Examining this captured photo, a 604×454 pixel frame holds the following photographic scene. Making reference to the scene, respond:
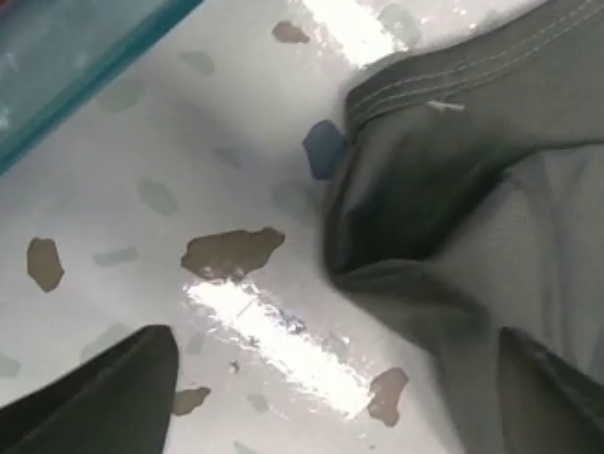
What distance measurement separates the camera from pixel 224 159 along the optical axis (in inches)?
7.21

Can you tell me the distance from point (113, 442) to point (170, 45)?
0.314ft

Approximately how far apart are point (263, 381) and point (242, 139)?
6.8 centimetres

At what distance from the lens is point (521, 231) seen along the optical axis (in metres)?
0.193

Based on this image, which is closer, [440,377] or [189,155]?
[189,155]

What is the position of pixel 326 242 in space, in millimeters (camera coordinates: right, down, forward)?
(7, 4, 192)

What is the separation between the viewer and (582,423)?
9.1cm

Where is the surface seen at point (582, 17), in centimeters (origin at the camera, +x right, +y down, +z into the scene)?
(7.6, -5.7, 18.7)

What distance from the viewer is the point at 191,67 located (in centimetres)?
17.5

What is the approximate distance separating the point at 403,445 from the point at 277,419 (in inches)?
1.60

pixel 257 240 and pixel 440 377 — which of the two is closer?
pixel 257 240

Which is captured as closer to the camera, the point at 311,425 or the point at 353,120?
the point at 353,120

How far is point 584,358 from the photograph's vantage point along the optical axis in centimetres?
21.8

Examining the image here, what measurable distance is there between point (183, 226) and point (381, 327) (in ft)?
0.205

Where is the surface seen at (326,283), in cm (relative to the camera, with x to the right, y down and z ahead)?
(0.7, 1.5, 19.7)

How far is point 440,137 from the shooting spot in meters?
0.190

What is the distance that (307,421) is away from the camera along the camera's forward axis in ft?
0.687

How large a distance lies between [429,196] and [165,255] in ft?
0.234

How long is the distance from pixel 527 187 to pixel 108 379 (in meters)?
0.125

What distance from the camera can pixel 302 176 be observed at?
0.188 m

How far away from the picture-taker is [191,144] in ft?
0.593
